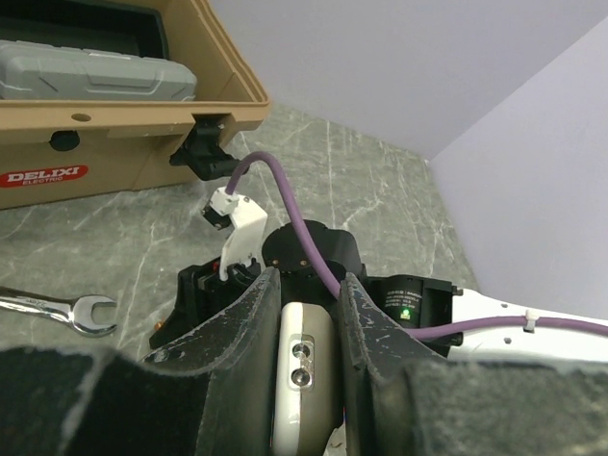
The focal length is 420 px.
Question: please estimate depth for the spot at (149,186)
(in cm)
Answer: roughly 54 cm

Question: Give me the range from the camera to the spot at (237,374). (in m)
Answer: roughly 0.07 m

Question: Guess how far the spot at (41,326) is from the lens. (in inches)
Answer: roughly 16 in

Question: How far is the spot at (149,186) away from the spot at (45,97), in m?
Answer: roughly 0.17 m

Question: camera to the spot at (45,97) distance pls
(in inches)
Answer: roughly 15 in

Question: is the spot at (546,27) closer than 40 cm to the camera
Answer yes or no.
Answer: no

